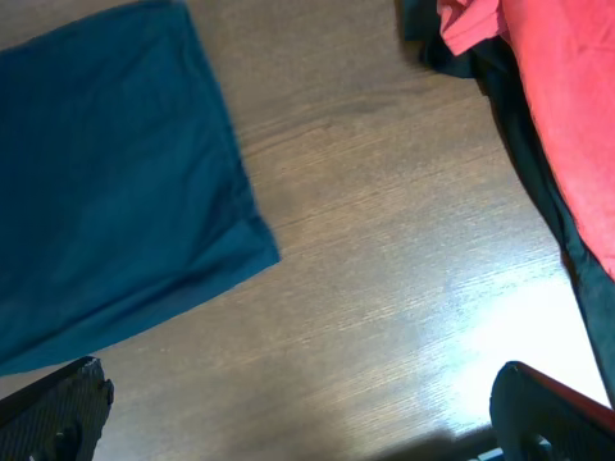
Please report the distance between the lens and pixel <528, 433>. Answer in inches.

3.3 in

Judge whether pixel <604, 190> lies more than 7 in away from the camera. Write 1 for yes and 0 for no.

1

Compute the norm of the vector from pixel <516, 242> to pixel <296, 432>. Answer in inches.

10.6 in

